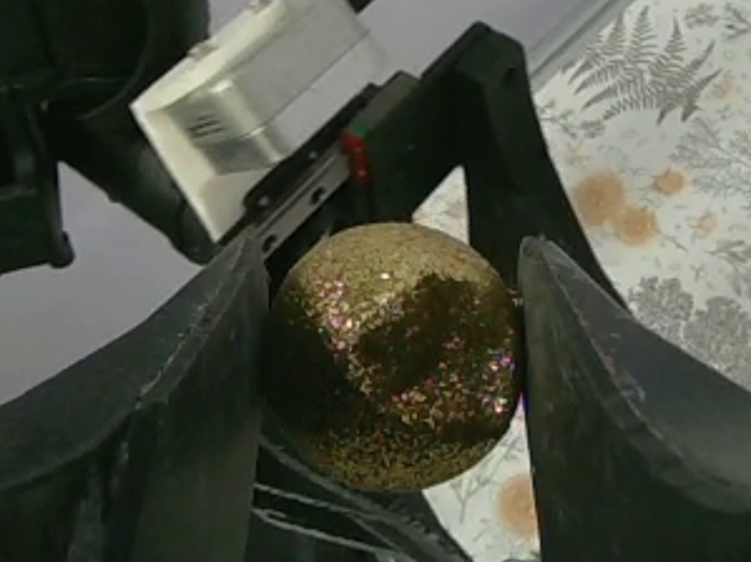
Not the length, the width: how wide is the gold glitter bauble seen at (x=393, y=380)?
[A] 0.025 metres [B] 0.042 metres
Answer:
A
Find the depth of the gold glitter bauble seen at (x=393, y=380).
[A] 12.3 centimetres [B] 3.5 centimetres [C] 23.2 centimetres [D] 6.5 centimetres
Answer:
A
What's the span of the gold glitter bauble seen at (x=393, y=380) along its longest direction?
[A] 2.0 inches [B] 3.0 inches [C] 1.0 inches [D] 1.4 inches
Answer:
D
